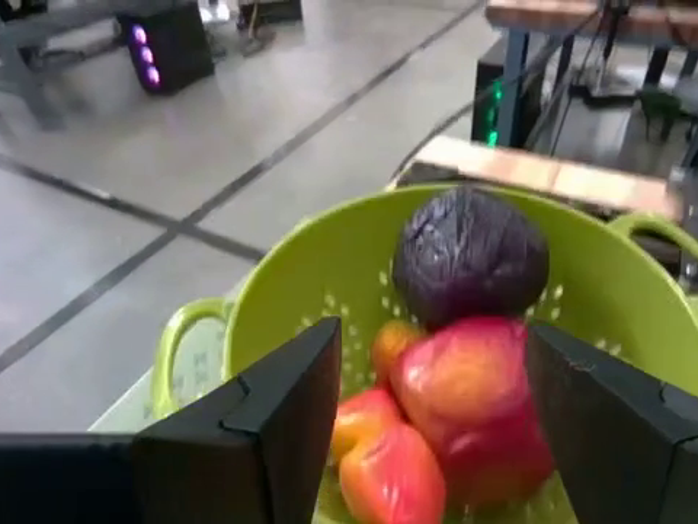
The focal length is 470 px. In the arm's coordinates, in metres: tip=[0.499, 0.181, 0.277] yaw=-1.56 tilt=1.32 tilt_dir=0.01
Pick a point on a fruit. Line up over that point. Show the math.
Fruit: at (464, 363)
Going straight down, the gripper lands at: (430, 459)
Error right in the image ≈ 0.011 m
Error up in the image ≈ 0.021 m
Image right, in the arm's axes = (cos(yaw), sin(yaw)) = (cos(-1.56), sin(-1.56)) = (0.011, -1.000)
Image up, in the arm's axes = (-sin(yaw), cos(yaw)) = (1.000, 0.011)
Move = error right × image right + error up × image up = 0.011 × (0.011, -1.000) + 0.021 × (1.000, 0.011) = (0.021, -0.011) m
New position = tip + move = (0.499, 0.181) + (0.021, -0.011) = (0.520, 0.170) m
Distance to move = √(0.021² + (-0.011)²) = 0.024 m
Lined up before the move (within 0.02 m)? 0.024 ≥ 0.02, so no
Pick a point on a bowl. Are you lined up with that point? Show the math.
Bowl: at (637, 315)
Going straight down, the gripper lands at: (430, 459)
Error right in the image ≈ 0.079 m
Error up in the image ≈ 0.052 m
Image right, in the arm's axes = (cos(yaw), sin(yaw)) = (cos(-1.56), sin(-1.56)) = (0.011, -1.000)
Image up, in the arm's axes = (-sin(yaw), cos(yaw)) = (1.000, 0.011)
Move = error right × image right + error up × image up = 0.079 × (0.011, -1.000) + 0.052 × (1.000, 0.011) = (0.053, -0.078) m
New position = tip + move = (0.499, 0.181) + (0.053, -0.078) = (0.552, 0.103) m
Distance to move = √(0.053² + (-0.078)²) = 0.094 m
Lined up (within 0.02 m)? 0.094 ≥ 0.02, so no
